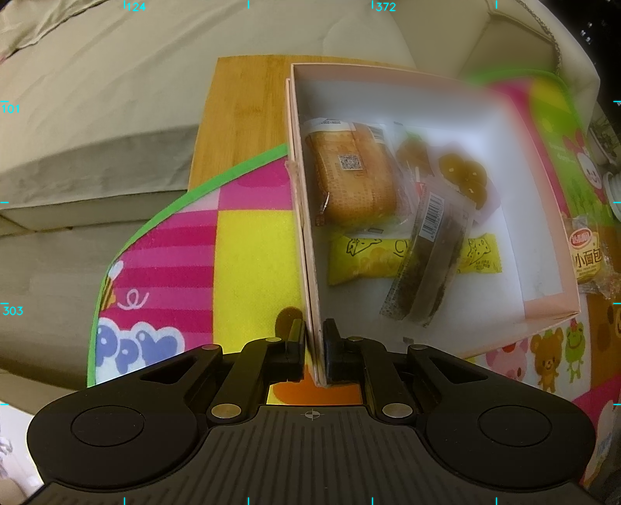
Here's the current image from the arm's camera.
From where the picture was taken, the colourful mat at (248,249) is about 0.205 m away.
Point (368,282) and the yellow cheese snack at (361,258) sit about 0.016 m from each other.
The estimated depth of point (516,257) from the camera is 0.202 m.
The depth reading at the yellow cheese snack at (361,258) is 0.188 m.
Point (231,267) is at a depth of 0.201 m.
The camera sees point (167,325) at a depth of 0.189 m.
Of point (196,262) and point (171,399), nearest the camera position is point (171,399).
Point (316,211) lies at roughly 0.184 m from the camera.
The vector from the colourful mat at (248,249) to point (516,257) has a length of 0.221 m.
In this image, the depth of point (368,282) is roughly 0.188 m.
